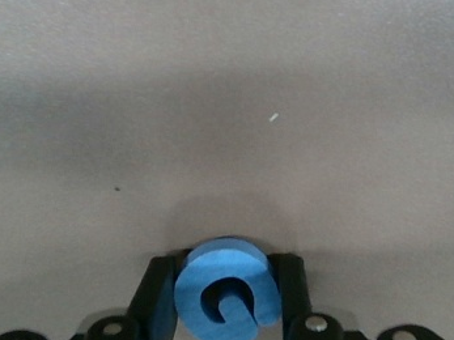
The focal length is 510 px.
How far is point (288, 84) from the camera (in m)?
0.15
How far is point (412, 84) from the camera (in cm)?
15.0
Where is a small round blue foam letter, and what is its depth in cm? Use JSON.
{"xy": [220, 292], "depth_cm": 15.1}
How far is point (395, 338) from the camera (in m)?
0.11
